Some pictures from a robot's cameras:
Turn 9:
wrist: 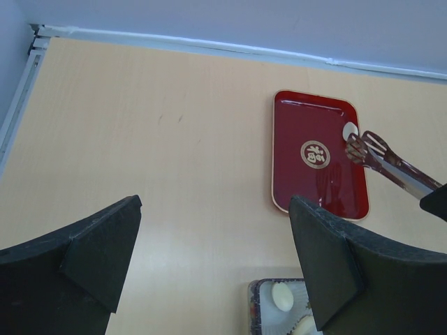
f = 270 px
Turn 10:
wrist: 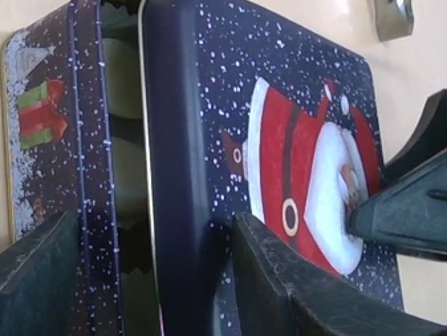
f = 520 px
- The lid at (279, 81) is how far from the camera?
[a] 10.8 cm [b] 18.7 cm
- b
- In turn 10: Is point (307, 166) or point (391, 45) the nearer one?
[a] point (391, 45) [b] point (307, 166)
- b
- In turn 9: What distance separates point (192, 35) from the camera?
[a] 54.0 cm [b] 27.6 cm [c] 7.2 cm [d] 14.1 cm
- a
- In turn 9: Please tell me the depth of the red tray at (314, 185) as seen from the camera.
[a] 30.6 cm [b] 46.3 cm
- b
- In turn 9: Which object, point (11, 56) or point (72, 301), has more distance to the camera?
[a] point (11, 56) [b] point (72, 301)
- a
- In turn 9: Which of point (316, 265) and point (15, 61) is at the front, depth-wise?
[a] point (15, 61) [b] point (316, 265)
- b
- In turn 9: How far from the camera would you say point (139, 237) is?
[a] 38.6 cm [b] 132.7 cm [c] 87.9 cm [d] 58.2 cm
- a
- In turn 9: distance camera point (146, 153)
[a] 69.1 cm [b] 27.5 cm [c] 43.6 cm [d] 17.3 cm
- c
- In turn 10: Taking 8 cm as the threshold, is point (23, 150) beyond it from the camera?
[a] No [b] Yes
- b
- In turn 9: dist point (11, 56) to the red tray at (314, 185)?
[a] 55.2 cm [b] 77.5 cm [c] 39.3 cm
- a
